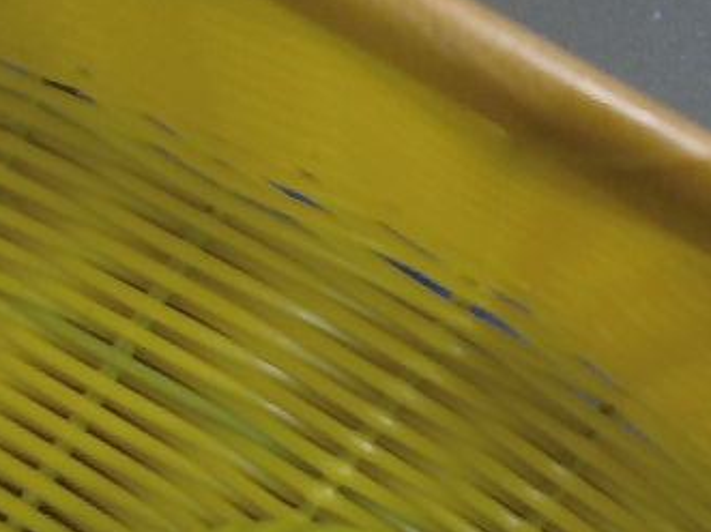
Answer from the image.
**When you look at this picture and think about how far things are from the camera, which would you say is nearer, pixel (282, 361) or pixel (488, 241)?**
Pixel (488, 241).

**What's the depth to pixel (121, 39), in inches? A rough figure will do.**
6 inches.

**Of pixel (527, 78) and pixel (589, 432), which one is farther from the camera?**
Pixel (589, 432).

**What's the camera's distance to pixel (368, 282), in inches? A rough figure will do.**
7 inches.

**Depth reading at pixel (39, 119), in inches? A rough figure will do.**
7 inches.

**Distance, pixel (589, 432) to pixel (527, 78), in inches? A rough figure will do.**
3 inches.

